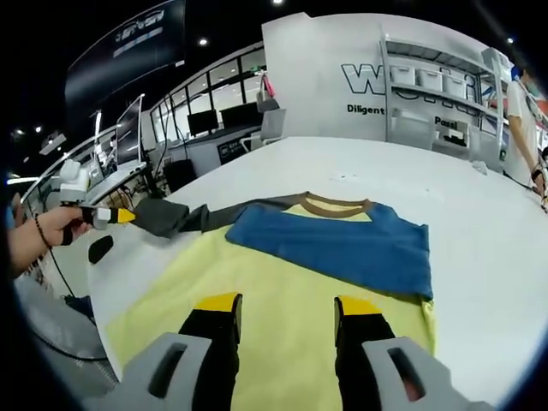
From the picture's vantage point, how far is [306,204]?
331 millimetres

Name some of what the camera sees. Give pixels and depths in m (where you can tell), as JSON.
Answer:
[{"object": "sleeve", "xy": [167, 216], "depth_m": 0.299}, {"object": "brown collar", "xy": [336, 205], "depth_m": 0.322}, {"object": "person", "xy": [522, 111]}, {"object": "blue chest band", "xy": [342, 244]}]

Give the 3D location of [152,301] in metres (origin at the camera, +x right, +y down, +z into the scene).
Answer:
(-0.178, 0.118, 0.176)

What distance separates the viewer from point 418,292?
140 mm

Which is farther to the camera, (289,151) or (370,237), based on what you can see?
(289,151)

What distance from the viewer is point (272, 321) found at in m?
0.159

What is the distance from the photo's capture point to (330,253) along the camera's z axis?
8.76 inches

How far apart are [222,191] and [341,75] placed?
8.316 feet

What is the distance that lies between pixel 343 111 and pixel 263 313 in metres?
2.674

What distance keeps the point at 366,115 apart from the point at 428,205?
2.374m

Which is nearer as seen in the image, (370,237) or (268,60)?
(370,237)

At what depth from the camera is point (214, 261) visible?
23.7 cm

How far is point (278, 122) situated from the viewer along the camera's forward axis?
1.944 metres

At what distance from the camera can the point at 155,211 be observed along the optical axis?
0.298 meters

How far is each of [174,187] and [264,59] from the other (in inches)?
116.48

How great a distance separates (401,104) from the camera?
5.617 ft

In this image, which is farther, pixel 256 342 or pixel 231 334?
pixel 256 342

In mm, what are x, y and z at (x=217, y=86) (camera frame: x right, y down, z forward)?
(-1598, -3048, 3267)
